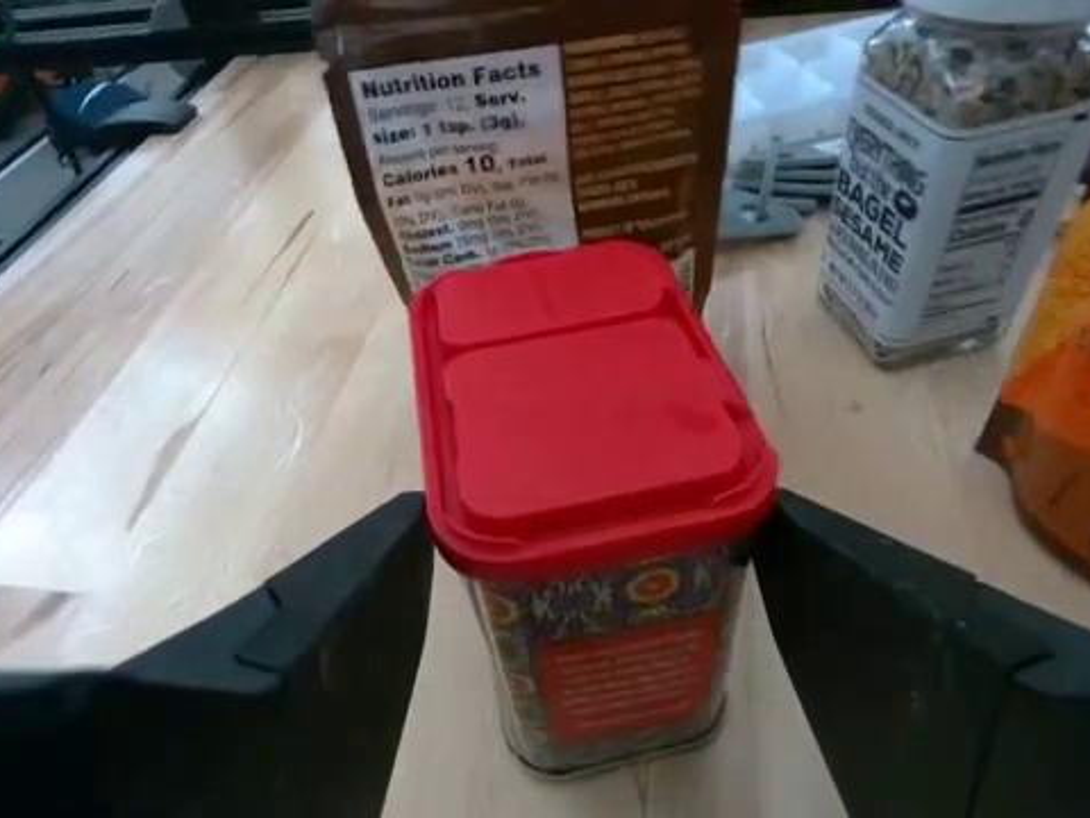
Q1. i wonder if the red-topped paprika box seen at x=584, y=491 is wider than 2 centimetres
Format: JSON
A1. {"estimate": true}

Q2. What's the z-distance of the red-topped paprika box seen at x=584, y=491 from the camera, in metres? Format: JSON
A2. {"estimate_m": 0.088}

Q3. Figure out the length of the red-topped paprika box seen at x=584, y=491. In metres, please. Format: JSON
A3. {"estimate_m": 0.098}

